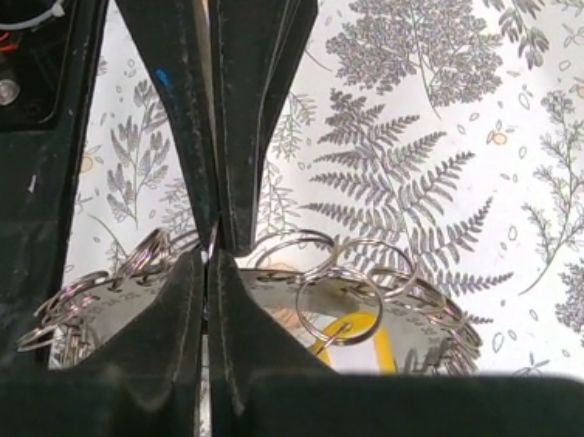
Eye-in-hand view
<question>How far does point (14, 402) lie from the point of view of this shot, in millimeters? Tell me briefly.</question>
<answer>The distance from the camera to point (14, 402) is 32 mm.</answer>
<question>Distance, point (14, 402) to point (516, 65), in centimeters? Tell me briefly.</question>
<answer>The distance separating point (14, 402) and point (516, 65) is roughly 39.7 cm.</answer>
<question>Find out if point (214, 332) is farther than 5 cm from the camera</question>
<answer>yes</answer>
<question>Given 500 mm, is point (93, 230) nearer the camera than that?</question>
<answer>yes</answer>
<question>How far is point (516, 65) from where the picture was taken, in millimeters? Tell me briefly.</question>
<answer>The estimated depth of point (516, 65) from the camera is 384 mm.</answer>
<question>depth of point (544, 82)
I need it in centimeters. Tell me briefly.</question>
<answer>Point (544, 82) is at a depth of 37.9 cm.</answer>
